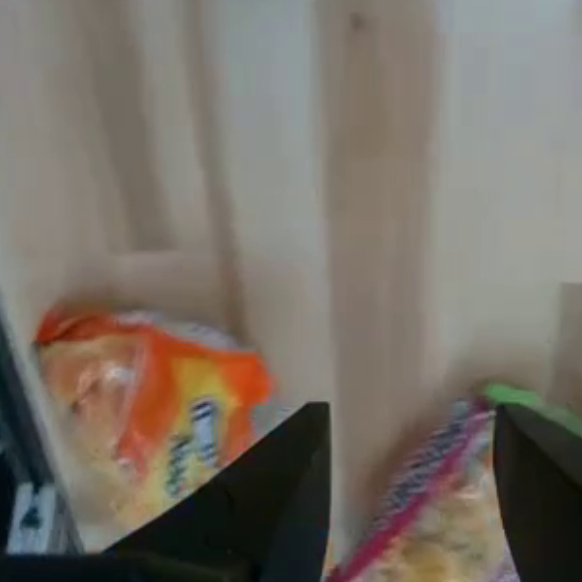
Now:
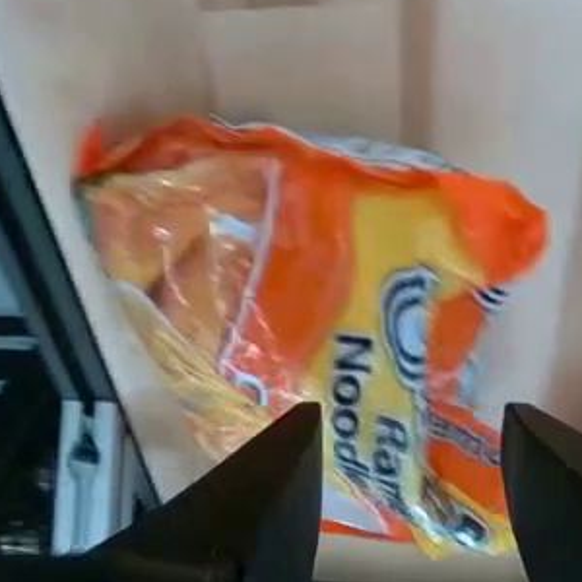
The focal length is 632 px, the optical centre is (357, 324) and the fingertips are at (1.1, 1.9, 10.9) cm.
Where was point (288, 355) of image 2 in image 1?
[145, 448]
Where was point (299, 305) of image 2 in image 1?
[151, 418]
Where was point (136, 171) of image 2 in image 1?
[69, 340]
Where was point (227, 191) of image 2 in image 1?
[115, 354]
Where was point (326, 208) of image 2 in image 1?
[168, 363]
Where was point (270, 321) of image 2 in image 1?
[136, 428]
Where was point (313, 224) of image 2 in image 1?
[162, 371]
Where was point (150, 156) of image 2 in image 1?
[77, 331]
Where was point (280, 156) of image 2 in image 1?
[143, 336]
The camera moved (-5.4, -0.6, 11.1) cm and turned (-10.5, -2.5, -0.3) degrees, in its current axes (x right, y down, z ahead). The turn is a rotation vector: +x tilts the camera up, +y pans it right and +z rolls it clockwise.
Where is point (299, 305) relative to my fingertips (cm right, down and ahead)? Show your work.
Same point in image 1: (151, 418)
Lens distortion: small
Without the rotation = (151, 418) rotated by (10.5, 2.5, 0.3) degrees = (183, 300)
Disparity in x = 183 − 299 = -116 px
Pixels from centre = 183 − 357 = -174 px
Depth = (focal length × move right − pixels from centre × move ahead) ÷ disparity = (632 × (-5.4) − (-174) × 11.1) ÷ (-116) = (-3412.8 − (-1931.4)) ÷ (-116) = -1481.4 ÷ (-116) = 12.8 cm
Right of the camera = (x − centre x) × depth ÷ focal length = (299 − 357) × 12.8 ÷ 632 = -1.2 cm
Down from the camera = (y − centre y) × depth ÷ focal length = (305 − 324) × 12.8 ÷ 632 = -0.4 cm
Offset = (right, down, depth) − fingertips = (-1.2, -0.4, 12.8) − (1.1, 1.9, 10.9) = (-2.3, -2.3, 1.9) cm
Between the fingers? no
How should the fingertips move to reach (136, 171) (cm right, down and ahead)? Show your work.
Same point in image 1: (69, 340)
Lens distortion: small
Without the rotation = (69, 340) rotated by (10.5, 2.5, 0.3) degrees = (99, 223)
Disparity in y = 223 − 171 = 52 px
Pixels from centre = 223 − 324 = -101 px
Depth = (focal length × move down − pixels from centre × move ahead) ÷ disparity = (632 × (-0.6) − (-101) × 11.1) ÷ 52 = (-379.2 − (-1121.1)) ÷ 52 = 741.9 ÷ 52 = 14.3 cm
Right of the camera = (x − centre x) × depth ÷ focal length = (136 − 357) × 14.3 ÷ 632 = -5.0 cm
Down from the camera = (y − centre y) × depth ÷ focal length = (171 − 324) × 14.3 ÷ 632 = -3.5 cm
Offset = (right, down, depth) − fingertips = (-5.0, -3.5, 14.3) − (1.1, 1.9, 10.9) = (-6.1, -5.4, 3.4) cm
Between the fingers? no
